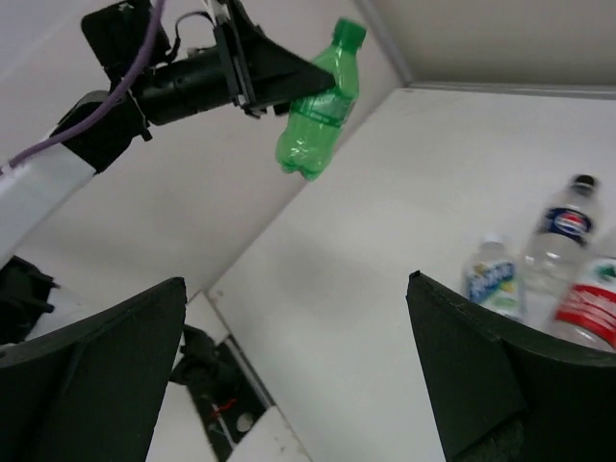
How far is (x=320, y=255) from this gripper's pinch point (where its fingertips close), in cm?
59.7

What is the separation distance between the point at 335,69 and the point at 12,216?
14.21 inches

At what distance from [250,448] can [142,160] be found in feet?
1.852

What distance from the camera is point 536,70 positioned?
705 millimetres

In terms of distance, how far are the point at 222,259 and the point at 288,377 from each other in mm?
386

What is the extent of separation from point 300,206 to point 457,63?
476 mm

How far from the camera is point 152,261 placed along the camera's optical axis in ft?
2.725

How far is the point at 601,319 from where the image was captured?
365mm

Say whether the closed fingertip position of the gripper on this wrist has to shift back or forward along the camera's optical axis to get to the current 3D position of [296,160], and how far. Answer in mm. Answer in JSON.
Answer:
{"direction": "forward", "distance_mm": 245}

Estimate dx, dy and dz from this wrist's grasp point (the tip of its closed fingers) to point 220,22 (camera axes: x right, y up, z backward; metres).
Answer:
(-0.076, 0.213, -0.197)

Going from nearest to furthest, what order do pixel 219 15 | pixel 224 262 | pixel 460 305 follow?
pixel 460 305 → pixel 219 15 → pixel 224 262

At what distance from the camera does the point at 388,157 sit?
810 mm

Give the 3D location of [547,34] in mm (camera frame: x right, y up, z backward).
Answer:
(404, 339, -639)

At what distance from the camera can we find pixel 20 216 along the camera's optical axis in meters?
0.393

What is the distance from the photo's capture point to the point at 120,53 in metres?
0.360

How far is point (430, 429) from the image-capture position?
448 mm

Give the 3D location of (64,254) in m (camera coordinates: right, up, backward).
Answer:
(-0.483, -0.041, -0.740)

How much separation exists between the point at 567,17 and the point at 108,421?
78.1 cm

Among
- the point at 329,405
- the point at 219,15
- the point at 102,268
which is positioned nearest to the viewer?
the point at 219,15

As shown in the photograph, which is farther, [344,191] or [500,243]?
[344,191]

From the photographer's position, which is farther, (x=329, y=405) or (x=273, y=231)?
(x=273, y=231)

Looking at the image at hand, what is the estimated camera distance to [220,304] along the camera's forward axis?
2.740 ft

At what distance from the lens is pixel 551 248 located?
0.442 meters

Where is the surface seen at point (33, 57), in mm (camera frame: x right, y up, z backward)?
(-470, 300, -638)

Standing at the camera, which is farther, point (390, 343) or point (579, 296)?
point (390, 343)

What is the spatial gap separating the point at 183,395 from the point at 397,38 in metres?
0.938

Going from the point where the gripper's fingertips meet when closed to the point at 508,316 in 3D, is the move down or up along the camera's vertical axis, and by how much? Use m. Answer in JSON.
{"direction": "down", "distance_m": 0.072}
